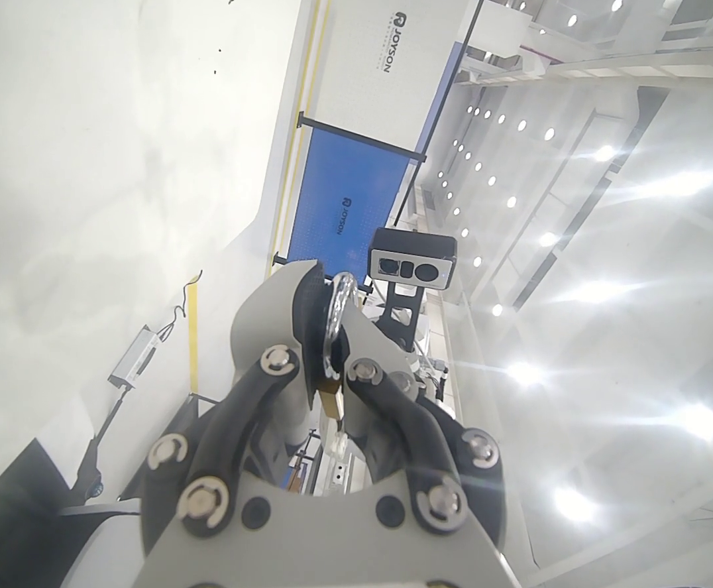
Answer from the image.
Prompt: In terms of depth, which comes first from the camera: point (603, 535) or point (262, 170)?
Response: point (262, 170)

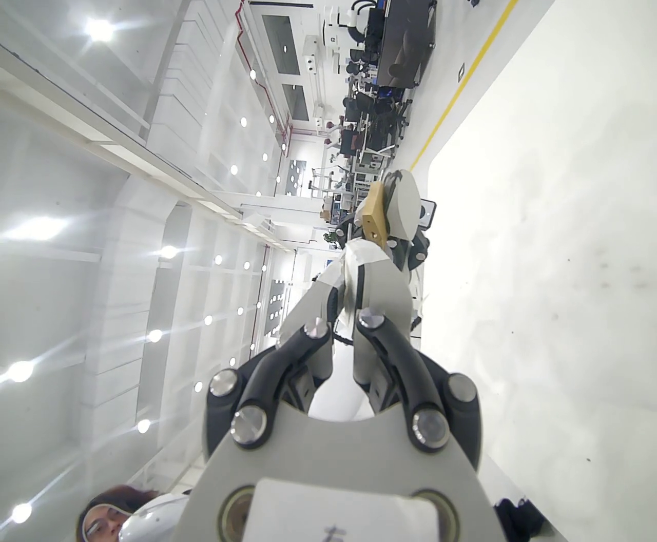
Prompt: In terms of depth, which comes first from the camera: point (486, 403) or point (297, 260)?
Response: point (486, 403)

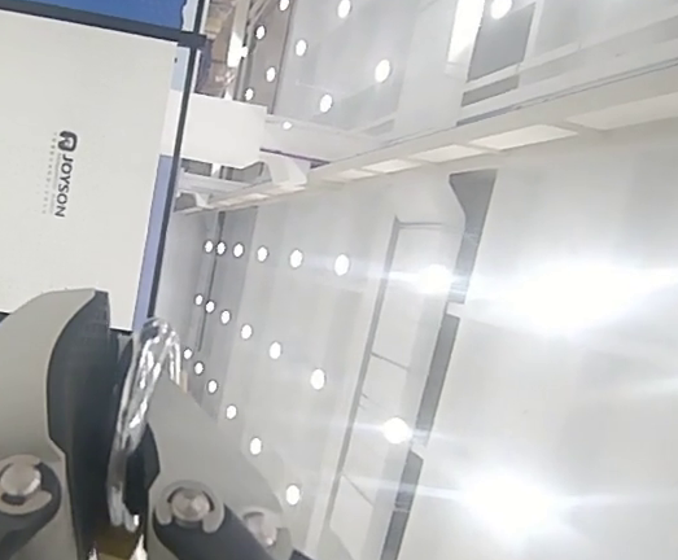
Prompt: In terms of depth, which comes first from the camera: point (551, 318) or point (18, 143)?
Response: point (18, 143)

